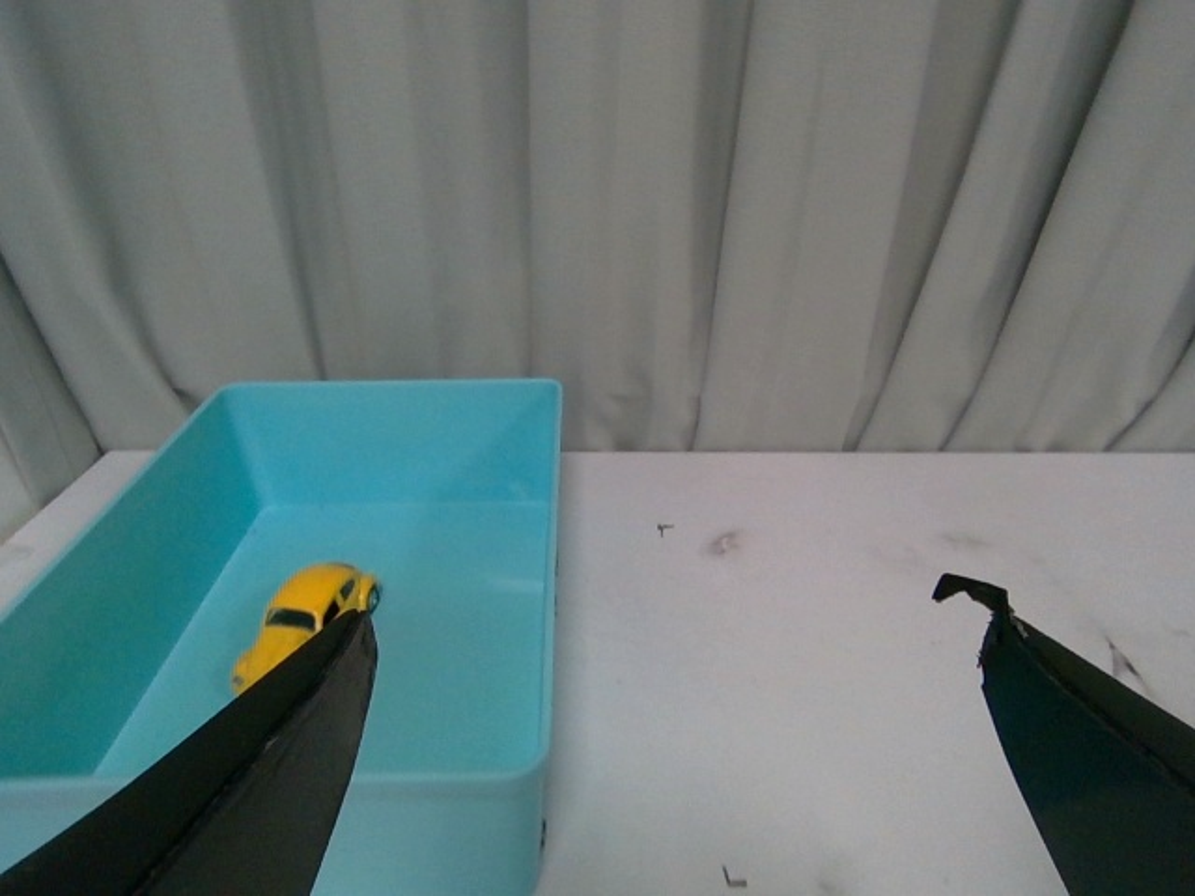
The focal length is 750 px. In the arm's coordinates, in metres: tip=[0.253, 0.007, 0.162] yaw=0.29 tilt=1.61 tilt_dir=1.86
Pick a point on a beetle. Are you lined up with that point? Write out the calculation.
Beetle: pixel (301, 618)
Spot straight below the gripper: below the picture
Error right in the picture: about -0.158 m
Error up in the picture: about 0.223 m
Picture right, in the arm's axes = (cos(yaw), sin(yaw)) = (cos(0.29), sin(0.29)) = (0.958, 0.286)
Picture up, in the arm's axes = (-sin(yaw), cos(yaw)) = (-0.286, 0.958)
Move = error right * picture right + error up * picture up = -0.158 * (0.958, 0.286) + 0.223 * (-0.286, 0.958) = (-0.215, 0.168) m
Target = tip + move = (0.253, 0.007) + (-0.215, 0.168) = (0.038, 0.175) m
Length of the move = sqrt((-0.215)^2 + 0.168^2) = 0.273 m
Lined up (within 0.02 m)? 0.273 >= 0.02, so no
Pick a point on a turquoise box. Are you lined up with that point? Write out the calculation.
Turquoise box: pixel (506, 562)
Spot straight below the gripper: below the picture
Error right in the picture: about -0.064 m
Error up in the picture: about 0.336 m
Picture right, in the arm's axes = (cos(yaw), sin(yaw)) = (cos(0.29), sin(0.29)) = (0.958, 0.286)
Picture up, in the arm's axes = (-sin(yaw), cos(yaw)) = (-0.286, 0.958)
Move = error right * picture right + error up * picture up = -0.064 * (0.958, 0.286) + 0.336 * (-0.286, 0.958) = (-0.157, 0.304) m
Target = tip + move = (0.253, 0.007) + (-0.157, 0.304) = (0.096, 0.311) m
Length of the move = sqrt((-0.157)^2 + 0.304^2) = 0.342 m
Lined up (within 0.02 m)? 0.342 >= 0.02, so no
